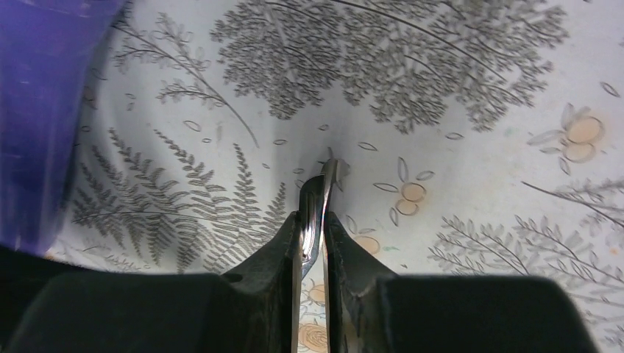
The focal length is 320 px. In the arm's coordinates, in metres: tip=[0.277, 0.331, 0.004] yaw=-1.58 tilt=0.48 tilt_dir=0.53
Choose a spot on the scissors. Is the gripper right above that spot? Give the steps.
Scissors: pixel (319, 190)
Going straight down, the gripper lands at: (315, 215)
Offset right in the picture ≈ 0.002 m
Offset up in the picture ≈ 0.014 m
Picture right, in the arm's axes = (cos(yaw), sin(yaw)) = (cos(-1.58), sin(-1.58)) = (-0.009, -1.000)
Picture up, in the arm's axes = (-sin(yaw), cos(yaw)) = (1.000, -0.009)
Move = offset right · picture right + offset up · picture up = 0.002 · (-0.009, -1.000) + 0.014 · (1.000, -0.009) = (0.014, -0.002) m
Target = tip + move = (0.277, 0.331) + (0.014, -0.002) = (0.291, 0.329) m
Distance to move = √(0.014² + (-0.002)²) = 0.014 m
Lined up (within 0.02 m)? 0.014 < 0.02, so yes
